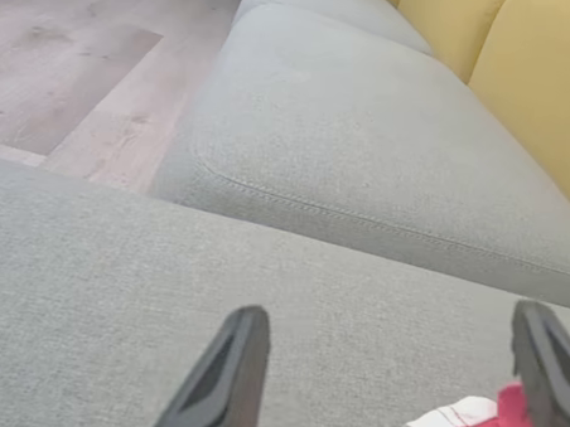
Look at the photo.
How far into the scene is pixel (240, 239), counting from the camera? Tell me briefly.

Looks like 44.0 cm.

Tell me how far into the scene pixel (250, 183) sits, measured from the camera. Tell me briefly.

Looks like 62.7 cm.

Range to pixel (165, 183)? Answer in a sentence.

Pixel (165, 183) sits about 67.0 cm away.

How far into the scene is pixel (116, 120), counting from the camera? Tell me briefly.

About 155.6 cm.

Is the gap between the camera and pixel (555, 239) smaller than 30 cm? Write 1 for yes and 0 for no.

0

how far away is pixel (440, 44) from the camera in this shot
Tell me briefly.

About 192.8 cm from the camera.

